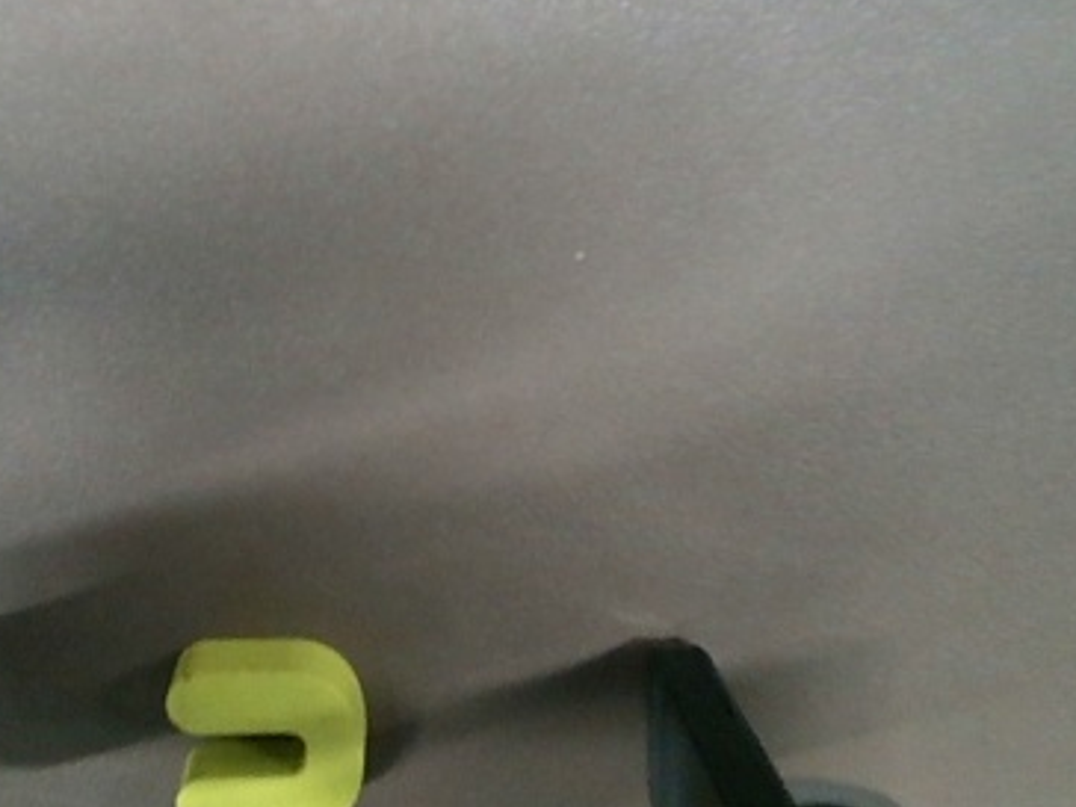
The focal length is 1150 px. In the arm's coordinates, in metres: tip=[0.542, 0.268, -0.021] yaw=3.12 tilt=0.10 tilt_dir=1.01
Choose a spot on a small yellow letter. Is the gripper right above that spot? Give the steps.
Small yellow letter: at (270, 737)
Going straight down, the gripper lands at: (312, 666)
Gap right in the image ≈ -0.004 m
Gap up in the image ≈ 0.000 m
Image right, in the arm's axes = (cos(yaw), sin(yaw)) = (cos(3.12), sin(3.12)) = (-1.000, 0.022)
Image up, in the arm's axes = (-sin(yaw), cos(yaw)) = (-0.022, -1.000)
Move = gap right × image right + gap up × image up = -0.004 × (-1.000, 0.022) + 0.000 × (-0.022, -1.000) = (0.004, 0.000) m
Goal = tip + move = (0.542, 0.268) + (0.004, 0.000) = (0.546, 0.268) m
Distance to move = √(0.004² + 0.000²) = 0.004 m
Lined up (within 0.02 m)? 0.004 < 0.02, so yes
